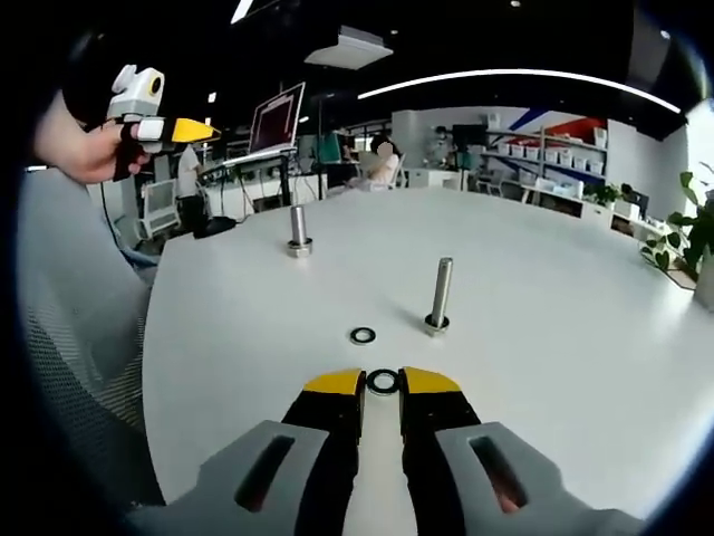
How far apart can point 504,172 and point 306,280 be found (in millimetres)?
5241

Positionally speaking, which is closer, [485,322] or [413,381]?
[413,381]

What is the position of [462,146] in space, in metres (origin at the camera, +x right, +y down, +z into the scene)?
(1.450, -1.933, 3.360)

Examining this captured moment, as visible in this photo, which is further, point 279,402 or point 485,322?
point 485,322

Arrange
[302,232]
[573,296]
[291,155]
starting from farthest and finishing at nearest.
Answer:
[291,155]
[302,232]
[573,296]

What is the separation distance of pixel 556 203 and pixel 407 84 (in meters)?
3.567

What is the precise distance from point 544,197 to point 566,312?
4515mm

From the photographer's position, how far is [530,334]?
0.154 metres

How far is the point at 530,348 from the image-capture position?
0.459 feet

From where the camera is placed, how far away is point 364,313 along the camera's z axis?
192mm

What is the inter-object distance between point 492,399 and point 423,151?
6139mm

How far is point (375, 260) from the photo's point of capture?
289 millimetres

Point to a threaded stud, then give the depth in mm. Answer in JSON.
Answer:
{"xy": [438, 293], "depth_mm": 155}

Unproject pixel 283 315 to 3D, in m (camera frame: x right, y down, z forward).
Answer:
(-0.077, 0.043, 0.187)

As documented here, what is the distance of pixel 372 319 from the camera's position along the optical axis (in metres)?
0.184

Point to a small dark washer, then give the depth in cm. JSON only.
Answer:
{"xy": [382, 381], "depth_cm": 12.2}

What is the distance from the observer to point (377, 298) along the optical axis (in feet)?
0.695

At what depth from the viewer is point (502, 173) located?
4220 mm

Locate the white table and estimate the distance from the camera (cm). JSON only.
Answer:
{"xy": [536, 334], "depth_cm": 15.4}

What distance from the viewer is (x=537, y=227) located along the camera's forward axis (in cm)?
46.8
